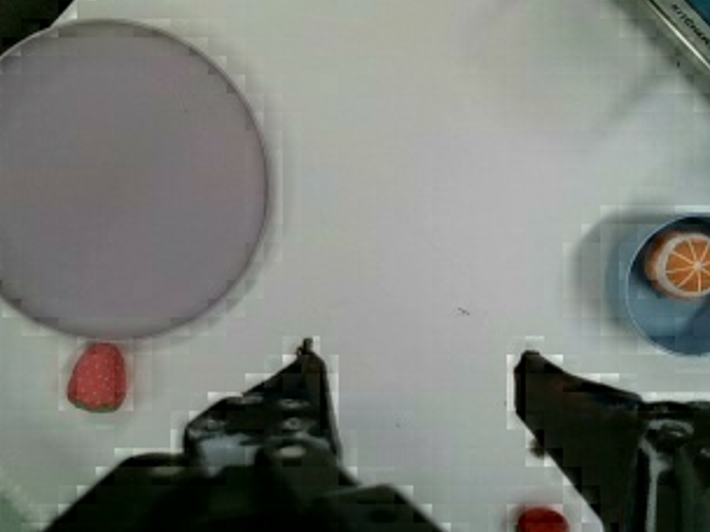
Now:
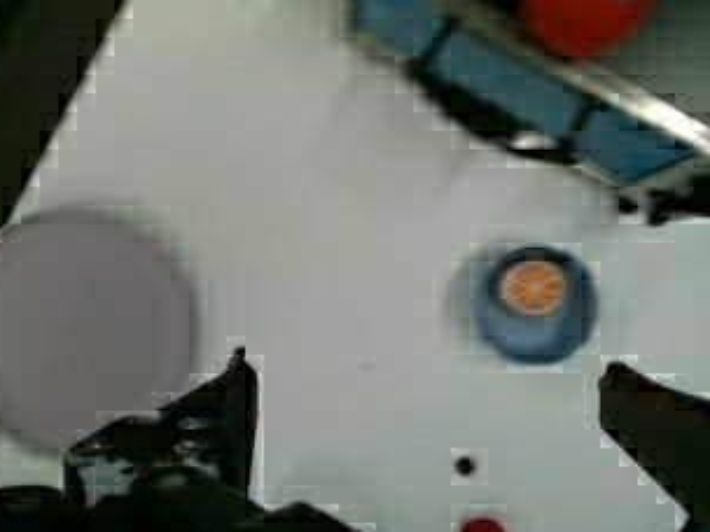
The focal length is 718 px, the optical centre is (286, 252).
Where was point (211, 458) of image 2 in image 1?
on the gripper
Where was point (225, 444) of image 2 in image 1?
on the gripper
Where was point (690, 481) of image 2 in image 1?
on the gripper
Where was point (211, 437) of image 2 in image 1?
on the gripper
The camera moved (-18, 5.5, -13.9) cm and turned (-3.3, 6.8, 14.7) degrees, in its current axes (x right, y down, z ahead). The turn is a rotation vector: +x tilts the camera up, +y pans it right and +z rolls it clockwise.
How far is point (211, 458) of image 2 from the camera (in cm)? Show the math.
In image 1: it moves with the camera, so can't triangulate
Depth ≈ 11.1 cm
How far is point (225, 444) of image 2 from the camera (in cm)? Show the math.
In image 1: it moves with the camera, so can't triangulate
Depth ≈ 11.6 cm
